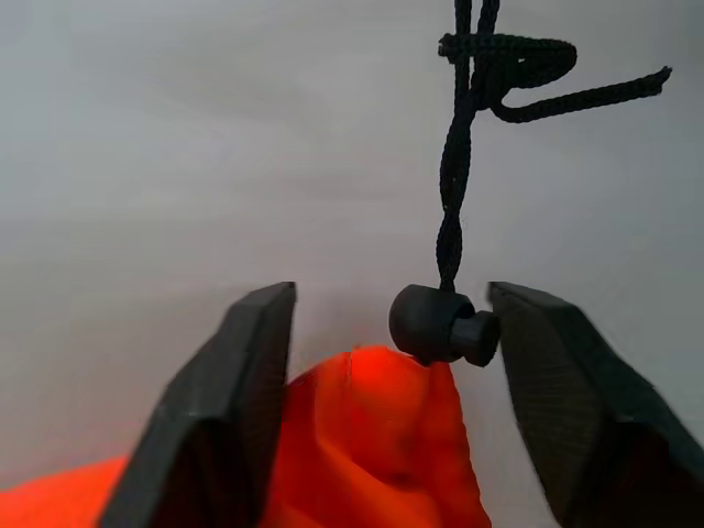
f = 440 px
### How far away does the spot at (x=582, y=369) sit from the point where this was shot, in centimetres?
Maybe 6.8 cm.

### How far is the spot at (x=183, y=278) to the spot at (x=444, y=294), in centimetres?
About 6.5 cm.

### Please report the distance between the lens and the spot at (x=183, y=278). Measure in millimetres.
Its depth is about 110 mm.

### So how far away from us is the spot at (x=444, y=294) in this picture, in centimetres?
Close to 8.9 cm.

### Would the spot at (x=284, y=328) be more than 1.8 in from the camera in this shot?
Yes

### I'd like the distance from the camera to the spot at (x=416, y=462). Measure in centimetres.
Looks like 9.3 cm.

